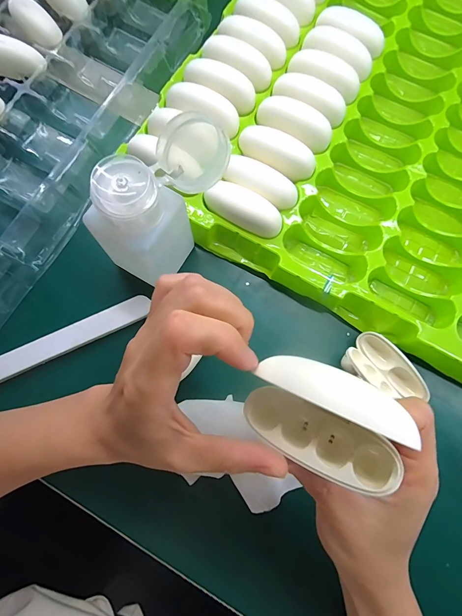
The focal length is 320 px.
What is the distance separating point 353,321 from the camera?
0.27m

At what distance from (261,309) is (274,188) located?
102mm

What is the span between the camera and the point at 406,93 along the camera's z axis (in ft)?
1.08

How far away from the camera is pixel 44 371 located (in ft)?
0.86

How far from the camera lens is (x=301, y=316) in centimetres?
27.8

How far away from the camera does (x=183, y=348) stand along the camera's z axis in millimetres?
121

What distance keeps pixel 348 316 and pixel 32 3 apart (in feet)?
1.29

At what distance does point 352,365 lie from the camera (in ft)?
0.80

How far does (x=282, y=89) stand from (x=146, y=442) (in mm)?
309

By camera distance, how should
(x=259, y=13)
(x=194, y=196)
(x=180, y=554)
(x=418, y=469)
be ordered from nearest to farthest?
(x=418, y=469)
(x=194, y=196)
(x=259, y=13)
(x=180, y=554)

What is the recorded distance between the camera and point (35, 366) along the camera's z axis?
0.841ft

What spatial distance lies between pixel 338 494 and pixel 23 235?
11.74 inches

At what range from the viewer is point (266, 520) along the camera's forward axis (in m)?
0.42

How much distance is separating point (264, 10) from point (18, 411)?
39.6 centimetres

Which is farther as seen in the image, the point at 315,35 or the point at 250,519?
the point at 250,519

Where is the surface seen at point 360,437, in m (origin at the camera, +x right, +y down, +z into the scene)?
(0.054, 0.054, 0.133)

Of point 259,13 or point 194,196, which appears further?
point 259,13

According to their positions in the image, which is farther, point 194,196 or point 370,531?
point 194,196

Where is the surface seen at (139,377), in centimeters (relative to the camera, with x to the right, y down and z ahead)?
(-3.8, 2.8, 13.2)

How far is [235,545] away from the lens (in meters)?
0.41

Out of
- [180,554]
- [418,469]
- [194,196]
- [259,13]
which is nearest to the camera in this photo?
[418,469]

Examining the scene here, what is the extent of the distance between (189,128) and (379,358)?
217 millimetres

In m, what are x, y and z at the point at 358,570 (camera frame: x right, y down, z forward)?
(0.062, 0.129, 0.157)
